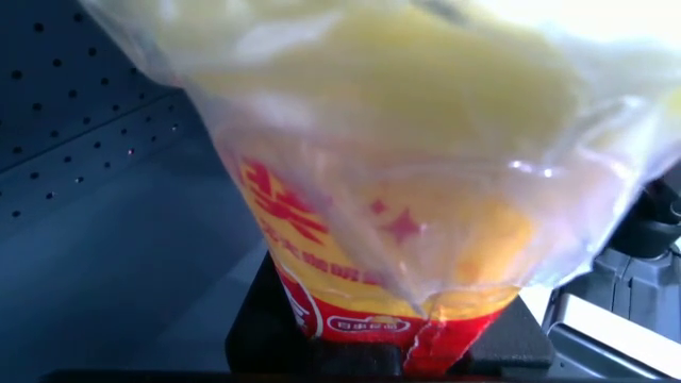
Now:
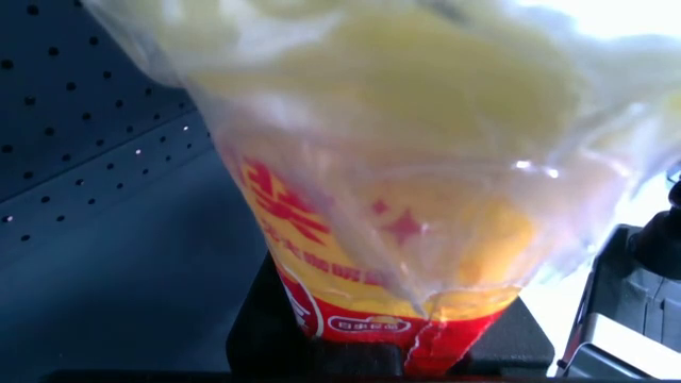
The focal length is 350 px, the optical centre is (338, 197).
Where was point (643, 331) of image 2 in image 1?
[611, 308]
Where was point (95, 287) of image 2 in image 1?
[53, 282]
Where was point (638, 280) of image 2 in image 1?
[605, 259]
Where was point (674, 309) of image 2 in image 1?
[641, 286]
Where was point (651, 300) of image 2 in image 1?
[620, 279]
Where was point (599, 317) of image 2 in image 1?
[570, 297]
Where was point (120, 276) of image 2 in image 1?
[80, 270]
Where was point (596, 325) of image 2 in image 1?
[568, 304]
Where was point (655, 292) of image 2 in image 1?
[623, 271]
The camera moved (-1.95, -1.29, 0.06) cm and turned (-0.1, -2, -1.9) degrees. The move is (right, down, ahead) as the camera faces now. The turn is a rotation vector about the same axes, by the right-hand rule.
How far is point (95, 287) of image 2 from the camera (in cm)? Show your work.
Same point in image 1: (53, 282)
Lens distortion: small
With the camera's turn undone = (53, 282) rotated by (0.1, 2, 1.9) degrees = (70, 270)
Shift in x = 70 − 95 = -25 px
Pixels from centre = 70 − 338 = -268 px
Depth = (focal length × move right − pixels from centre × move ahead) ÷ shift = (350 × (-1.95) − (-268) × 0.06) ÷ (-25) = (-682.5 − (-16.08)) ÷ (-25) = -666.42 ÷ (-25) = 26.7 cm
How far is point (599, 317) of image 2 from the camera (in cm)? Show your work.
Same point in image 1: (570, 297)
Lens distortion: small
With the camera's turn undone = (570, 297) rotated by (0.1, 2, 1.9) degrees = (584, 307)
Shift in x = 584 − 599 = -15 px
Pixels from centre = 584 − 338 = 246 px
Depth = (focal length × move right − pixels from centre × move ahead) ÷ shift = (350 × (-1.95) − 246 × 0.06) ÷ (-15) = (-682.5 − 14.76) ÷ (-15) = -697.26 ÷ (-15) = 46.5 cm
